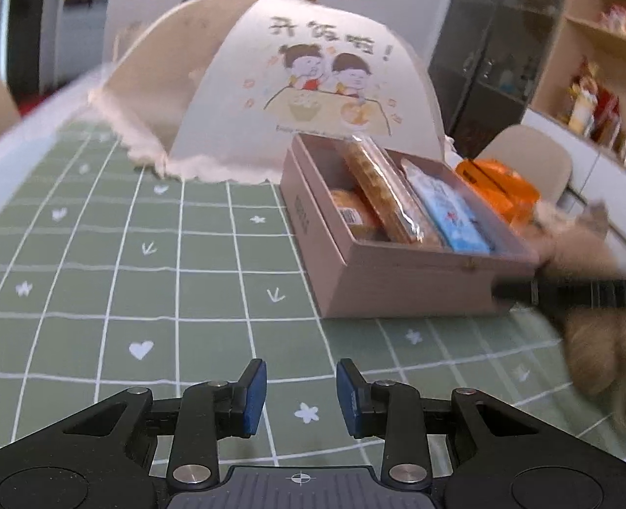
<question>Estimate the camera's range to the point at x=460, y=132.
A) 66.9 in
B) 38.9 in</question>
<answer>A</answer>
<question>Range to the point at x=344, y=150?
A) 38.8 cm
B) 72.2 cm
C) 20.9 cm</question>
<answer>A</answer>
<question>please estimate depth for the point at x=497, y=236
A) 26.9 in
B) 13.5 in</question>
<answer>B</answer>
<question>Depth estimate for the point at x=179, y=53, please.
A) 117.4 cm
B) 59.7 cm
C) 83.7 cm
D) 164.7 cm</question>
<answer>B</answer>
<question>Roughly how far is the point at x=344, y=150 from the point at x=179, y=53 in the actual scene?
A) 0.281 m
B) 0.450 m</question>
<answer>B</answer>
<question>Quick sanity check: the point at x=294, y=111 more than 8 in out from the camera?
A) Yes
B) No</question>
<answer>A</answer>
